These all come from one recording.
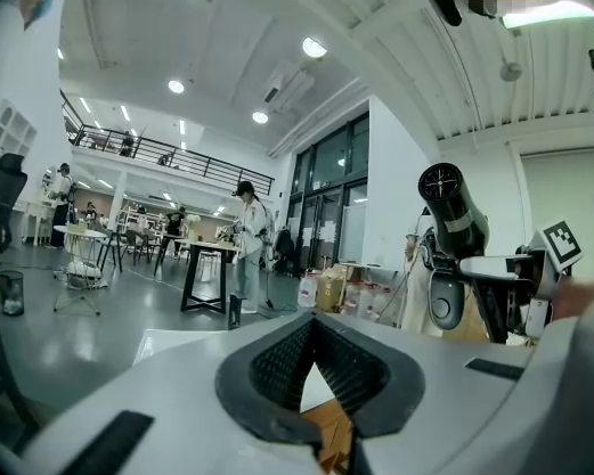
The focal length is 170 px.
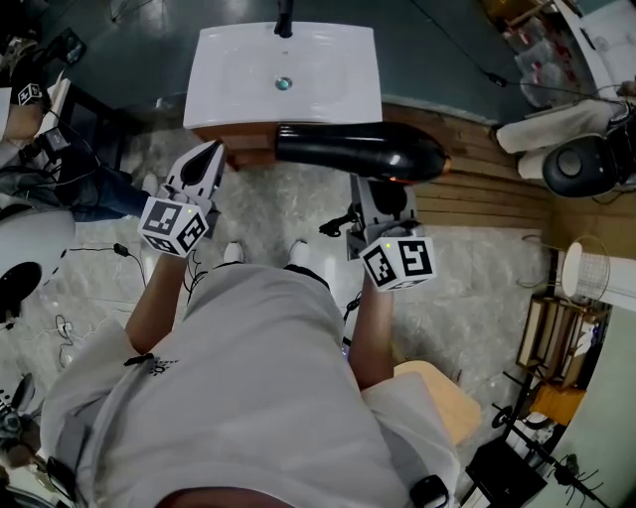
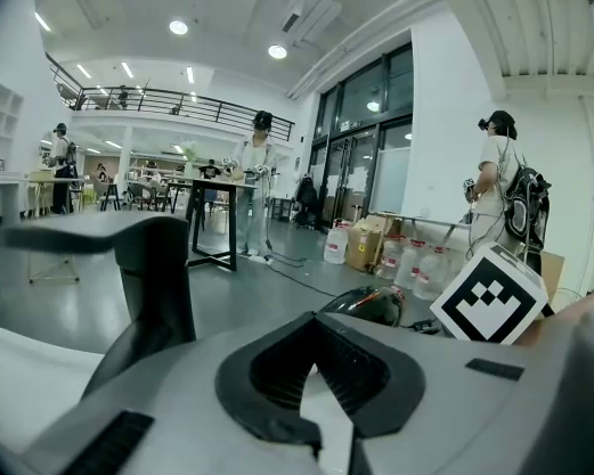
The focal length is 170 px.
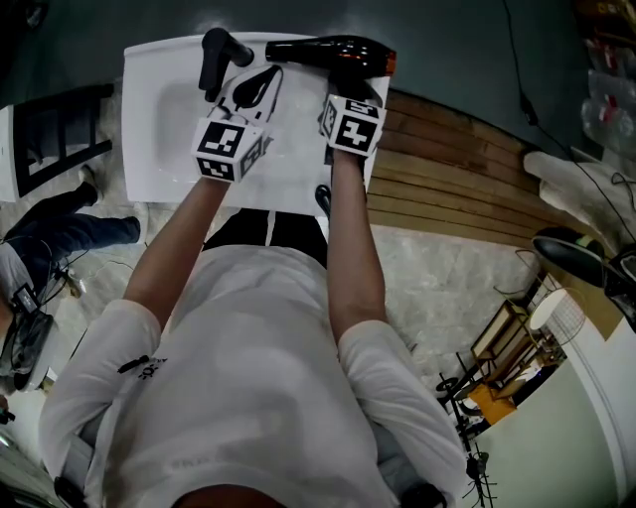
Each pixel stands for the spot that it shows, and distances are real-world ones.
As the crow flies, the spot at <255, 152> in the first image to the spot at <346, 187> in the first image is 453 centimetres.
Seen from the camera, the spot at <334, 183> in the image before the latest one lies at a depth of 402 centimetres.
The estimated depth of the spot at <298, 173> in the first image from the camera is 594 centimetres.
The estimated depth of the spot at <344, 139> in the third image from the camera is 362 centimetres.
